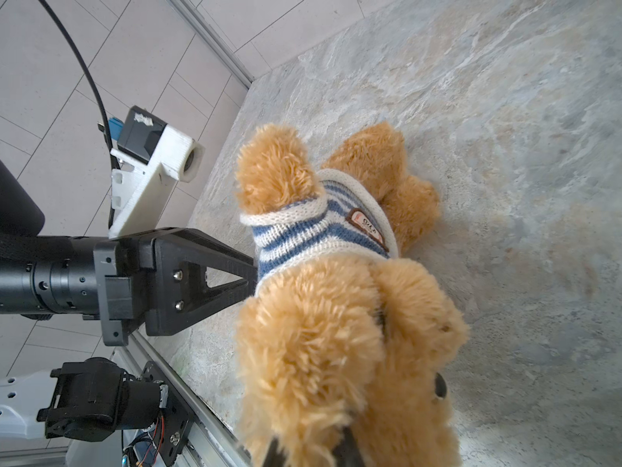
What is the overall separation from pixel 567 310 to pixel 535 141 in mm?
148

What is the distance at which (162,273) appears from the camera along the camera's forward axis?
0.175 m

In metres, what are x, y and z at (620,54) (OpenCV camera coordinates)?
(0.267, -0.144, 0.245)

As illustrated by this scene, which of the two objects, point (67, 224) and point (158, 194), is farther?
point (67, 224)

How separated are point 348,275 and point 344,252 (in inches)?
0.65

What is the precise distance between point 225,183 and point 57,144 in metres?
0.341

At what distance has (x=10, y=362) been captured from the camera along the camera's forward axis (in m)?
0.511

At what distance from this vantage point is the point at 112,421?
13.06 inches

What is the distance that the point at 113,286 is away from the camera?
0.157 meters

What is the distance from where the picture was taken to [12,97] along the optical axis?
1.678ft

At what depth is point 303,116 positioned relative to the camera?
0.536 m

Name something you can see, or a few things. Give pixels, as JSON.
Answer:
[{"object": "small brown badge", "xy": [368, 224]}]

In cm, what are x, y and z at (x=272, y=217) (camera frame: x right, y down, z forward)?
(-1.7, -0.6, 11.5)

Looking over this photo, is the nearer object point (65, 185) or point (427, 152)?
point (427, 152)

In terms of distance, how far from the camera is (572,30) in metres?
0.281

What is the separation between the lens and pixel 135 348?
1.858 ft

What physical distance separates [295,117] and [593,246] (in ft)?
1.606

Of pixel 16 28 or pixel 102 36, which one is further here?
pixel 102 36
